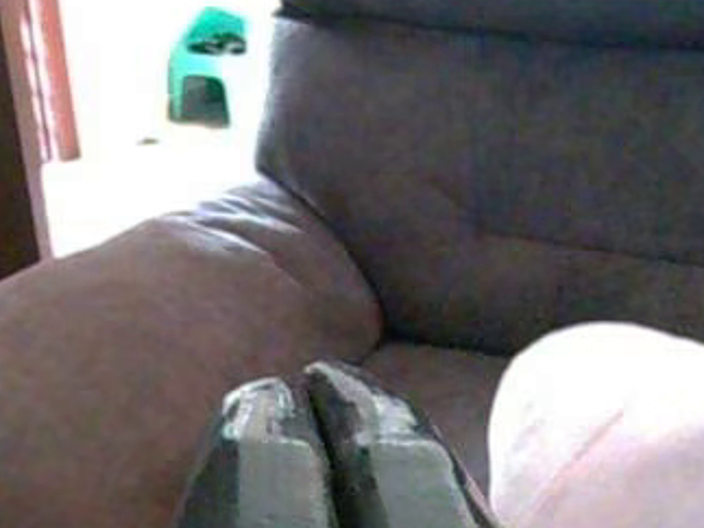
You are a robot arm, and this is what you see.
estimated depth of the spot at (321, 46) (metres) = 0.937
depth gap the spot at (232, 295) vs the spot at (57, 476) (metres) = 0.214
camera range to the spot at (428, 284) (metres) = 0.887
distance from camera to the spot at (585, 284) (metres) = 0.834
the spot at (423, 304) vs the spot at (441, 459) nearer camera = spot at (441, 459)
